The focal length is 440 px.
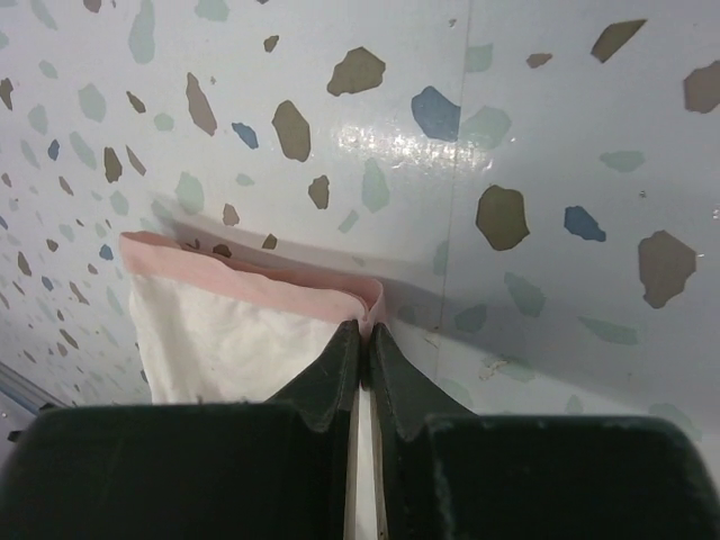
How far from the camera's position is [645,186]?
10.0cm

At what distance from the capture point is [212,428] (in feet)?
0.11

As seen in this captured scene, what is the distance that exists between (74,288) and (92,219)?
86mm

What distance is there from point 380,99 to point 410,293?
0.06 m

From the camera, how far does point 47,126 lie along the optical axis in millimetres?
212

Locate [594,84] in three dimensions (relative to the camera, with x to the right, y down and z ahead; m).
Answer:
(0.049, -0.042, 0.096)

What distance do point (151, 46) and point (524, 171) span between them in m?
0.14

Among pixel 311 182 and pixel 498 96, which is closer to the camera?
pixel 498 96

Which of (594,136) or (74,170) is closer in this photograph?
(594,136)

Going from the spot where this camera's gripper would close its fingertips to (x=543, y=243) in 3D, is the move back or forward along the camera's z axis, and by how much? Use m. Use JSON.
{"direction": "back", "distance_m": 0.031}

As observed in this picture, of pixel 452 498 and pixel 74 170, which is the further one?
pixel 74 170

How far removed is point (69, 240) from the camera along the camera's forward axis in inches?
10.32

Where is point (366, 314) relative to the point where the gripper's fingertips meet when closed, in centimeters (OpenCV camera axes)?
(0.0, -0.5, -0.1)

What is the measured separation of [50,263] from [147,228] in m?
0.14

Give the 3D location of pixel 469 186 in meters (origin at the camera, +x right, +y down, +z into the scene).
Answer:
(0.028, -0.025, 0.121)

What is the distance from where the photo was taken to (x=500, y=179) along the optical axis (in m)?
0.12

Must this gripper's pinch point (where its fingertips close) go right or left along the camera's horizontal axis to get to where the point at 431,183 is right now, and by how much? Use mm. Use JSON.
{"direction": "right", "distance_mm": 19}

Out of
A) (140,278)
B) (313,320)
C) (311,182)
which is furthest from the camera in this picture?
(140,278)

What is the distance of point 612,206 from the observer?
106 mm

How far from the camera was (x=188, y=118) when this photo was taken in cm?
16.2

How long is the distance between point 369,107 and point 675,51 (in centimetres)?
7.1

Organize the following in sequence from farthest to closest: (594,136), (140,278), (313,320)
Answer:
(140,278) → (313,320) → (594,136)

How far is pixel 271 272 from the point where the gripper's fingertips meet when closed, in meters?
0.05

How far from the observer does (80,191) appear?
0.744 ft

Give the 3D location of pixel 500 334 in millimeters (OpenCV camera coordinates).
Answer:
(42, 18, 141)

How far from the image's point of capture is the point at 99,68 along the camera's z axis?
0.17m

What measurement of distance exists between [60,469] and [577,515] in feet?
0.12
